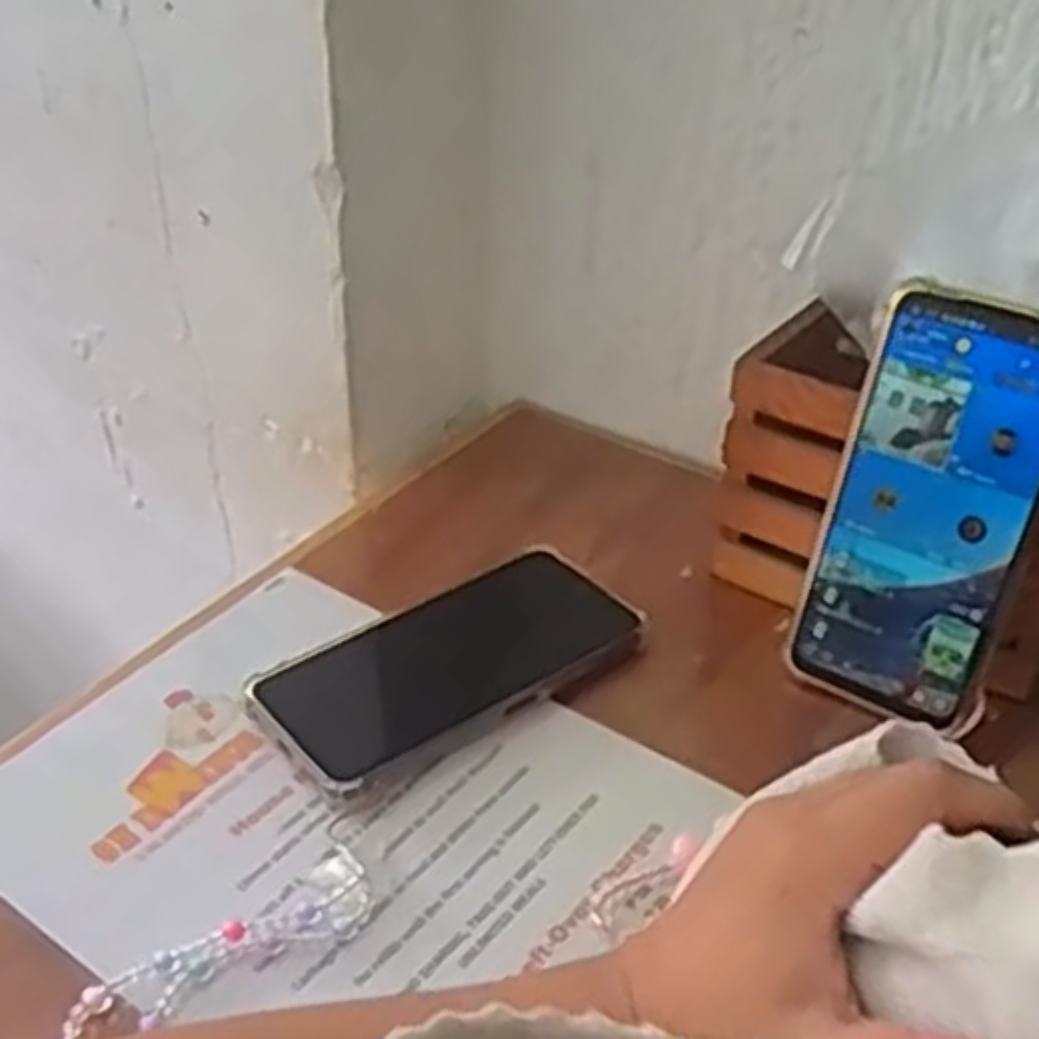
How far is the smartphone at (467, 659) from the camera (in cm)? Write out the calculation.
Edges: (280, 745), (612, 593)
Real size parallel to the image plane: about 15.6 cm
Apparent size = sqrt((612 - 280)^2 + (745 - 593)^2) = 365 px
Focal length: about 1260 px
Depth = focal length * real size / apparent size = 1260 * 15.6 / 365 = 53.9 cm
